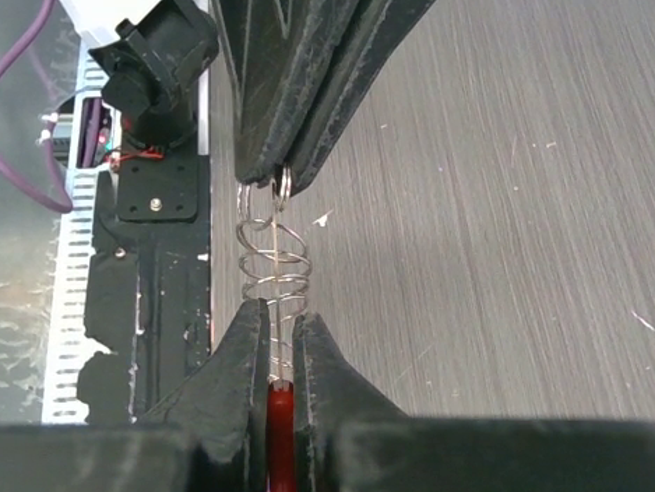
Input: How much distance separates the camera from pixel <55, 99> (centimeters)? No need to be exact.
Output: 56 cm.
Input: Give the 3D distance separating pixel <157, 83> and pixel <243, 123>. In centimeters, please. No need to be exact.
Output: 31 cm.
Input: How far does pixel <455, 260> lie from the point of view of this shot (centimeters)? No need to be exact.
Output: 54 cm.
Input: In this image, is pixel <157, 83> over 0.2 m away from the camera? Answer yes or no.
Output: Yes.
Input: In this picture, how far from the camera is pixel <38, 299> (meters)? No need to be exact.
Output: 0.48 m.
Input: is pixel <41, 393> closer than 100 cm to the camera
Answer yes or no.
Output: Yes.
